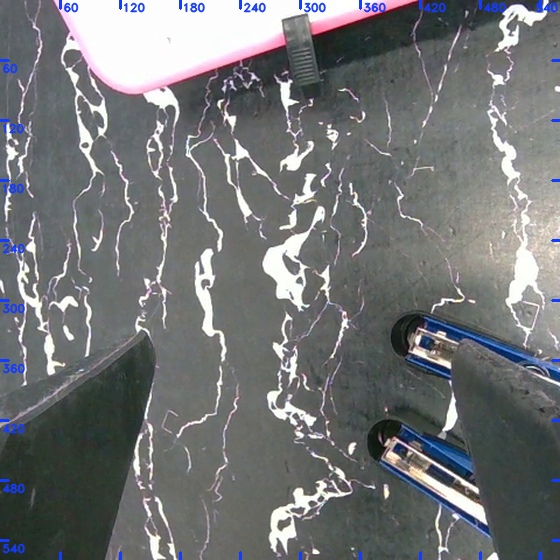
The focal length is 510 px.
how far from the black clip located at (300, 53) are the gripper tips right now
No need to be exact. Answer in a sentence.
The gap between the jaw tips and the black clip located at (300, 53) is about 15 cm.
